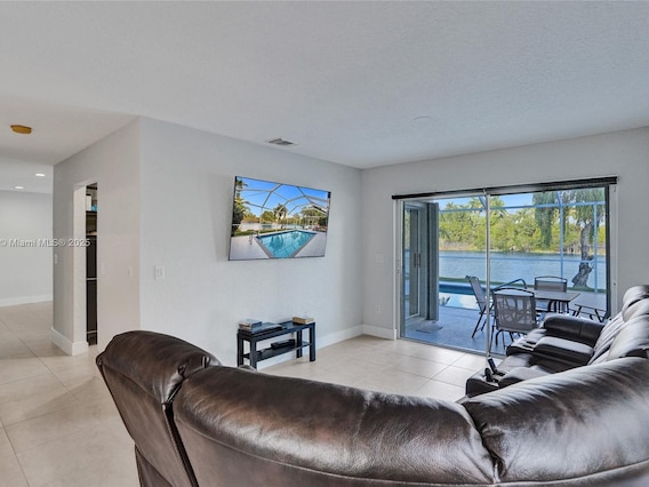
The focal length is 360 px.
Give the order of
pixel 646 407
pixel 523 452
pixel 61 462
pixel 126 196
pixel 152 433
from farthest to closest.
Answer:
pixel 126 196, pixel 61 462, pixel 152 433, pixel 646 407, pixel 523 452

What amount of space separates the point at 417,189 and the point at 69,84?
3.96 meters

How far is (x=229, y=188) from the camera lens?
3.70 meters

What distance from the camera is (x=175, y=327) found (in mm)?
3265

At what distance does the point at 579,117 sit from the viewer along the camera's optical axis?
319cm

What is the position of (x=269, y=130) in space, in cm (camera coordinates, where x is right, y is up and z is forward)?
(-55, 110, 351)

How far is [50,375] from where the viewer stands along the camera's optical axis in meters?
3.55

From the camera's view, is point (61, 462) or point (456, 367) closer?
point (61, 462)

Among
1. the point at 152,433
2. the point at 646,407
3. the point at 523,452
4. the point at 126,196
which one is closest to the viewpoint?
the point at 523,452

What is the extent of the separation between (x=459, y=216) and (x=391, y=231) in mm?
933

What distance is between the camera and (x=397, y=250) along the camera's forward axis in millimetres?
5213

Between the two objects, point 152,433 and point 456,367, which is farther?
point 456,367

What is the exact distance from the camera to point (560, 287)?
162 inches

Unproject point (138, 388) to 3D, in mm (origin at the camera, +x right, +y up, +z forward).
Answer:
(-558, -433, 1058)

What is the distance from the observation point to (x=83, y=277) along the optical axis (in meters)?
4.32

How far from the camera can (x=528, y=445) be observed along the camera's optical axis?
2.33 ft

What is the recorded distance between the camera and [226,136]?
3681mm

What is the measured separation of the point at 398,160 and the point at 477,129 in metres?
1.45

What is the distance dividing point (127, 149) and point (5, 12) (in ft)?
5.49

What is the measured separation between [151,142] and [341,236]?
2820 mm

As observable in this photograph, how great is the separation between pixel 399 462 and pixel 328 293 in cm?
431

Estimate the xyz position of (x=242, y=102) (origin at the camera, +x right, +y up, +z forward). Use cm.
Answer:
(-64, 109, 276)

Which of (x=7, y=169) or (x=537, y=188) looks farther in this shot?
(x=7, y=169)
